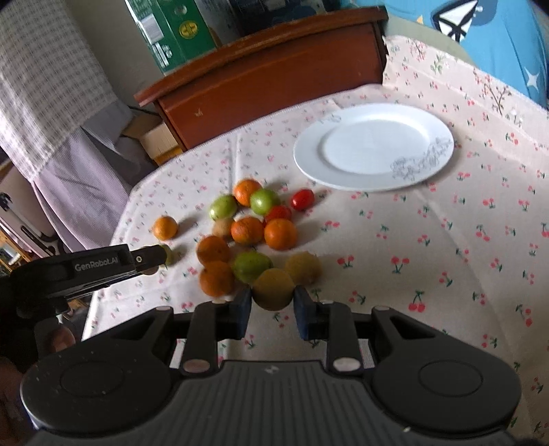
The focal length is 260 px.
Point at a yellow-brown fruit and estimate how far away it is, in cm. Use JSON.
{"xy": [273, 289], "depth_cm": 13.7}
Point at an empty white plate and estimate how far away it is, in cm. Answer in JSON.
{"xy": [373, 146], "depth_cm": 28.5}
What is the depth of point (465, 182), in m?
0.197
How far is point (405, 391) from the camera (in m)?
0.043
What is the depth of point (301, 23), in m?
0.318
